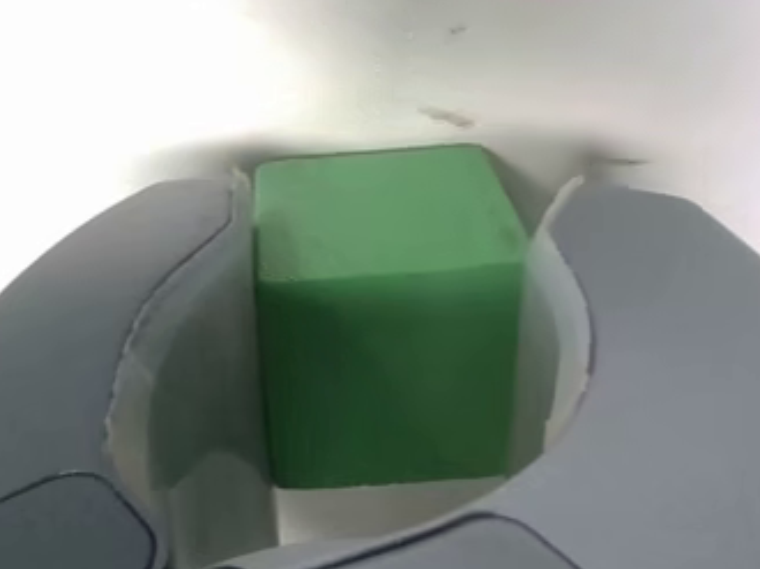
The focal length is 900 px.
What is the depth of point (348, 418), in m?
0.128
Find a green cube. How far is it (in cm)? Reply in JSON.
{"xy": [390, 252], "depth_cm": 12.3}
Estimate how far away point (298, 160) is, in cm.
15.5
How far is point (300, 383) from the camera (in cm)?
12.6
